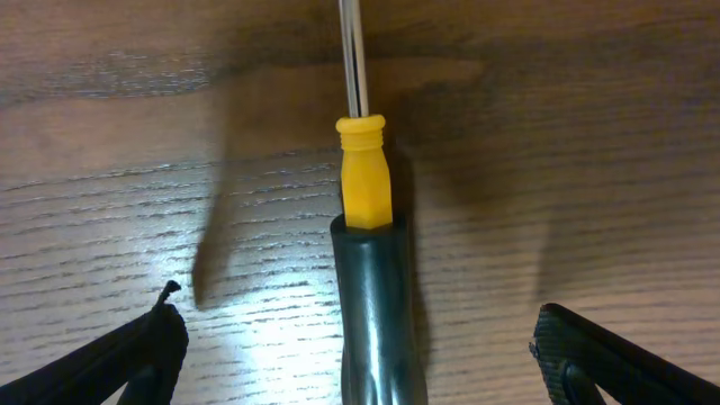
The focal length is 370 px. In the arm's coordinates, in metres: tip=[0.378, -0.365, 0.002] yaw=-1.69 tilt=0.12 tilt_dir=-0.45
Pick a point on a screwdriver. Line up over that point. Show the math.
Screwdriver: pixel (384, 378)
Where the gripper would land: (355, 334)
Error right in the picture ≈ 0.006 m
Error up in the picture ≈ -0.006 m
Picture right, in the arm's axes = (cos(yaw), sin(yaw)) = (cos(-1.69), sin(-1.69)) = (-0.119, -0.993)
Picture up, in the arm's axes = (-sin(yaw), cos(yaw)) = (0.993, -0.119)
Move = error right · picture right + error up · picture up = 0.006 · (-0.119, -0.993) + (-0.006) · (0.993, -0.119) = (-0.007, -0.005) m
Goal = tip + move = (0.378, -0.365) + (-0.007, -0.005) = (0.371, -0.370) m
Length of the move = √((-0.007)² + (-0.005)²) = 0.009 m
Lined up before the move (within 0.02 m)? 0.009 < 0.02, so yes
